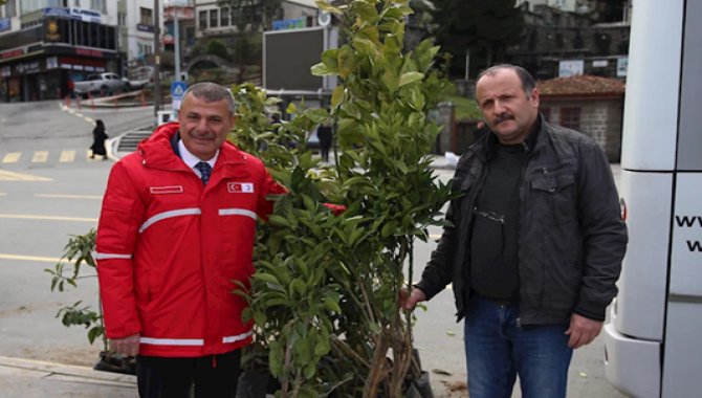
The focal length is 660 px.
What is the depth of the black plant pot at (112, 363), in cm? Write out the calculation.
Edges: (94, 365), (135, 372)
Actual size ~ 28.9 cm
Size in pixels = sqrt((135 - 94)**2 + (372 - 365)**2) = 42 px
Depth = focal length * actual size / size in pixels = 660 * 28.9 / 42 = 454.1 cm
